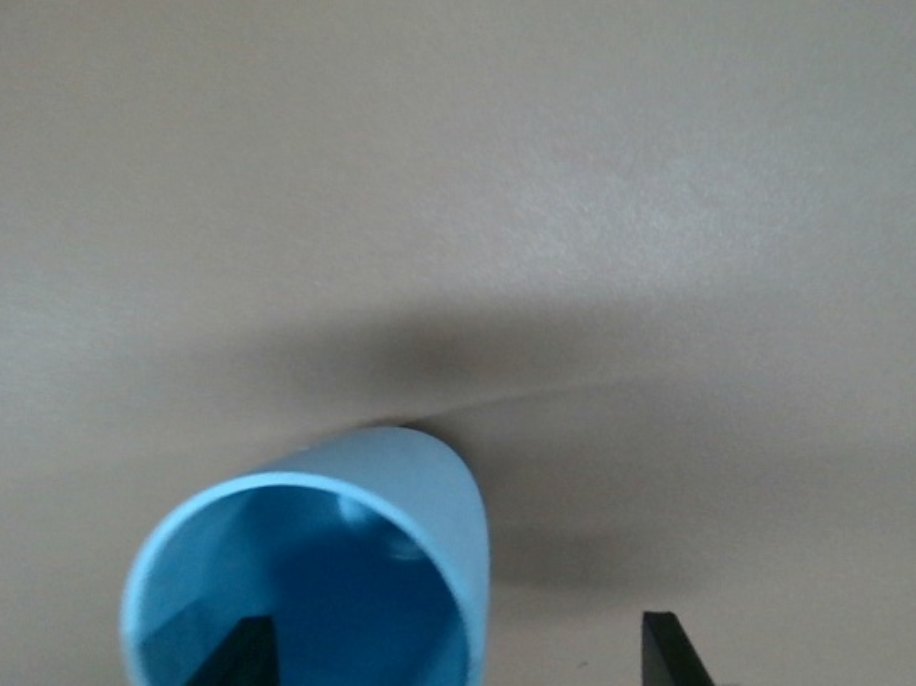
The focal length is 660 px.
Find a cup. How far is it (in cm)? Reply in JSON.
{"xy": [354, 539], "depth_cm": 24.4}
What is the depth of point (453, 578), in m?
0.14
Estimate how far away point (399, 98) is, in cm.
22.2
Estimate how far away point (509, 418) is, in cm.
23.6
